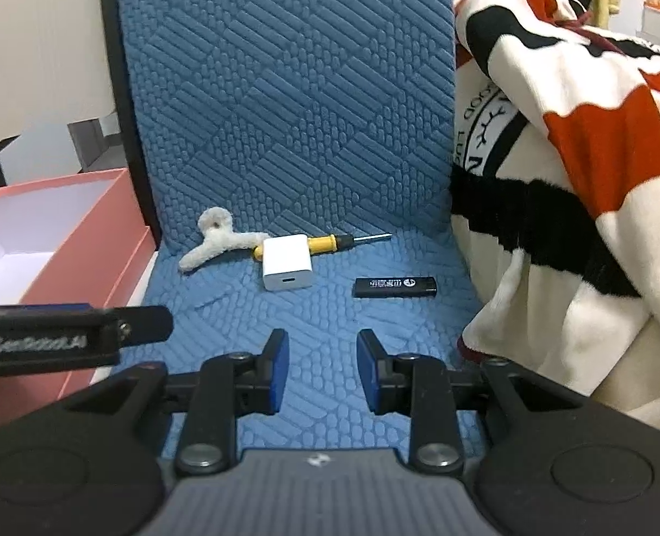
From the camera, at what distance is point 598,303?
0.638ft

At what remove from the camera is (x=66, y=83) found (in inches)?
15.23

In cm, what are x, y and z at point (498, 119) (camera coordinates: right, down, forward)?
(18.0, -15.5, 38.1)

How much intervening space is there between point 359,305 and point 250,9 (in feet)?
1.064

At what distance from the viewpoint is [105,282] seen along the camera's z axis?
1.243 ft

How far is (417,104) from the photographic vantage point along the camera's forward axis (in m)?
0.395

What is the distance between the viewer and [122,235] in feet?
1.375

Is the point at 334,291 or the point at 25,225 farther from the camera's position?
the point at 25,225

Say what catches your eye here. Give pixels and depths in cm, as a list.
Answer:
- striped blanket [603,167]: 20.9 cm
- blue quilted mat [282,86]: 39.1 cm

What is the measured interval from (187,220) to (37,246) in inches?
10.80

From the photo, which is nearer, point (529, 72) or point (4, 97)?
point (529, 72)

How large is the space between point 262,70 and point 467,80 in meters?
0.272

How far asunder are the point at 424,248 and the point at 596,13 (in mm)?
1372

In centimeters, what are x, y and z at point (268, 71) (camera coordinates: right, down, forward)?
(-6.4, -20.4, 38.2)

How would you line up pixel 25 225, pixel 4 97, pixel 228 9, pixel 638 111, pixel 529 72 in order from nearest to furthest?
pixel 638 111
pixel 529 72
pixel 228 9
pixel 4 97
pixel 25 225

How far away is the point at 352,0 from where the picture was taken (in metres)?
0.338

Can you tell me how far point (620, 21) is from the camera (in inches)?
53.05

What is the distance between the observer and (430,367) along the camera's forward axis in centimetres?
9.5
